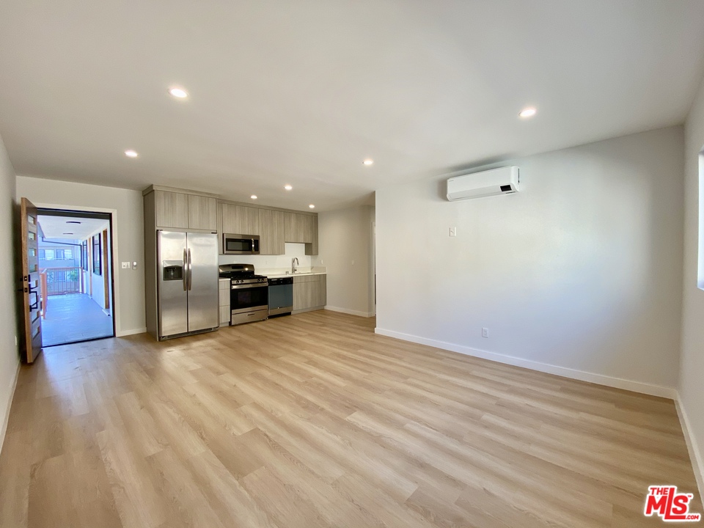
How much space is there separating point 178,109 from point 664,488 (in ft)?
13.4

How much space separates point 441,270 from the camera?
4.02 m

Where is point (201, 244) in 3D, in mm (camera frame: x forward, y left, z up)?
(4883, 2694, 347)

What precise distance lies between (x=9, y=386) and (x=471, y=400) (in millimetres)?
4289

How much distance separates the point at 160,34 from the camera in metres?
1.42

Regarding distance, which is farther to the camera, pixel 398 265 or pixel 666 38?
pixel 398 265

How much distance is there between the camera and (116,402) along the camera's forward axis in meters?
2.54

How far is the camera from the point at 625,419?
2.24 metres

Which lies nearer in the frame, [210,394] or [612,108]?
[612,108]

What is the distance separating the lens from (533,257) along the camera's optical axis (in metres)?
3.24

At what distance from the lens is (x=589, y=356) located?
2.91 metres

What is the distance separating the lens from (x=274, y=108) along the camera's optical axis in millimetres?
2156

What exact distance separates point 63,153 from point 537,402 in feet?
18.2

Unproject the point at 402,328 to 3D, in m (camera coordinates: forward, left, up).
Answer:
(4.54, -0.83, -1.07)

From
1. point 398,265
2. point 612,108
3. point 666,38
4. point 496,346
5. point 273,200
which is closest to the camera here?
point 666,38

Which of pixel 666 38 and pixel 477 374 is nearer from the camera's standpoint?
pixel 666 38

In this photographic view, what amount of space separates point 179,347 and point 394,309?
341 centimetres

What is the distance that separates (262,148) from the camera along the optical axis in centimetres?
294

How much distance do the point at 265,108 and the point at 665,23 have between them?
238 cm

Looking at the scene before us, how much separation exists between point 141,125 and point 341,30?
6.73ft

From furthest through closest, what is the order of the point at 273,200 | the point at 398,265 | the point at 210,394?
1. the point at 273,200
2. the point at 398,265
3. the point at 210,394

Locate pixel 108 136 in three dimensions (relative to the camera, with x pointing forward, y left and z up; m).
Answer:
(2.62, 2.34, 1.22)

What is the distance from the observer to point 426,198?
4.17 m
